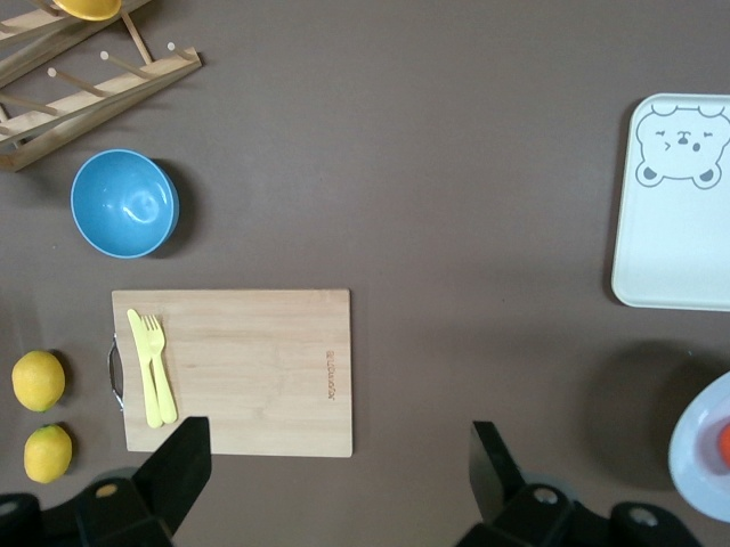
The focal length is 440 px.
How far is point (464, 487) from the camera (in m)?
0.630
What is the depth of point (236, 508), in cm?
65.4
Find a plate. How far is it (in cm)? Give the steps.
Pixel: (673, 239)
Opposite edges: (671, 95), (671, 308)
Size in pixels = 308 − 95 = 213 px
Physical size ≈ 26.9 cm
Distance from the camera = focal length × physical size / size in pixels = 440 × 26.9 / 213 = 55.6 cm
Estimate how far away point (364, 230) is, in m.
0.589
